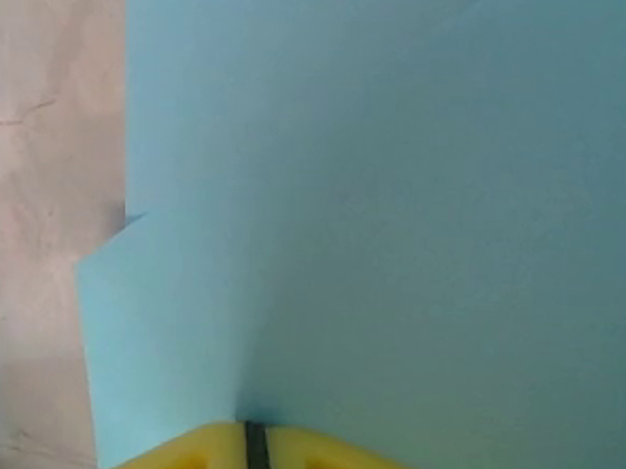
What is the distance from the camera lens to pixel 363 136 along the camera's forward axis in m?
0.07

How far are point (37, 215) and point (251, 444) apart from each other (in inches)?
1.62

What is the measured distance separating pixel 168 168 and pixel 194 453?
28 millimetres

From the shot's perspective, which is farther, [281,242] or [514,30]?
[281,242]

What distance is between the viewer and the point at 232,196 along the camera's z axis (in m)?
0.08

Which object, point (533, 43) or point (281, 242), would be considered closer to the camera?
point (533, 43)

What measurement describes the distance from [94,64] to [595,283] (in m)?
0.05

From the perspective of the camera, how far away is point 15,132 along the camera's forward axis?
9.7cm

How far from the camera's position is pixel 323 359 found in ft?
0.28

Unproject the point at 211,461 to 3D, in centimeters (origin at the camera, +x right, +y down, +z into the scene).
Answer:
(-1.0, 2.2, 8.3)

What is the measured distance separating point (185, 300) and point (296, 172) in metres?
0.03

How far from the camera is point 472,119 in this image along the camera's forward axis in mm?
62

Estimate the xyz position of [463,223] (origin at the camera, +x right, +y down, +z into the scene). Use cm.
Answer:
(1.2, -0.1, 6.7)

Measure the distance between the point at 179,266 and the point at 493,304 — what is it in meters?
0.04

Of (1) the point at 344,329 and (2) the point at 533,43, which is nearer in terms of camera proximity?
(2) the point at 533,43

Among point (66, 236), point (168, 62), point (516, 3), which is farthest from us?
point (66, 236)

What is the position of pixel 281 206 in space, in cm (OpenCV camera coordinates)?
(-0.3, -0.3, 7.8)

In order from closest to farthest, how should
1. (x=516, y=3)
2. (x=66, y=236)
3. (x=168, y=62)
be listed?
(x=516, y=3), (x=168, y=62), (x=66, y=236)

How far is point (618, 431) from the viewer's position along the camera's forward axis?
69 mm

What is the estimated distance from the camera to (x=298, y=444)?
8.6 cm

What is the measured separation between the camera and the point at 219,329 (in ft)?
0.30

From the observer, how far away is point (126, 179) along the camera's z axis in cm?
8.9

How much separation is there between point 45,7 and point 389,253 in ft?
0.14
